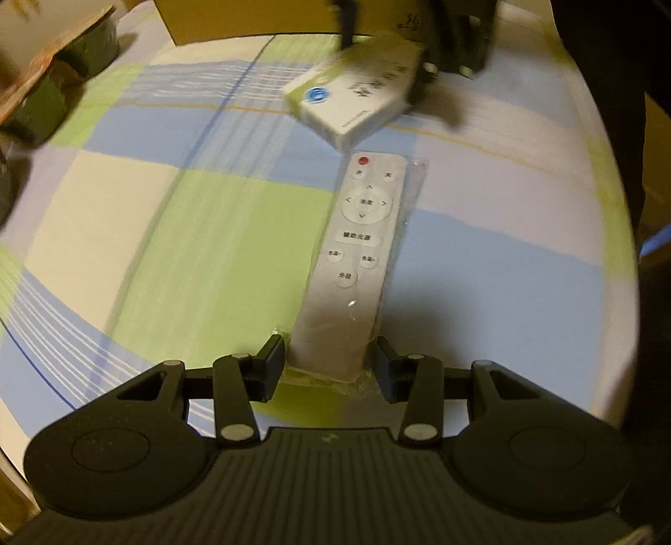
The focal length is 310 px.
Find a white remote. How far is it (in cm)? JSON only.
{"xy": [357, 255], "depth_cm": 16.6}
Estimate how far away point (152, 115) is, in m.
0.259
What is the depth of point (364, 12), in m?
0.245
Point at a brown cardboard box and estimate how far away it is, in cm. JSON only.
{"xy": [251, 18], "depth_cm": 26.6}
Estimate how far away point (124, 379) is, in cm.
17.7
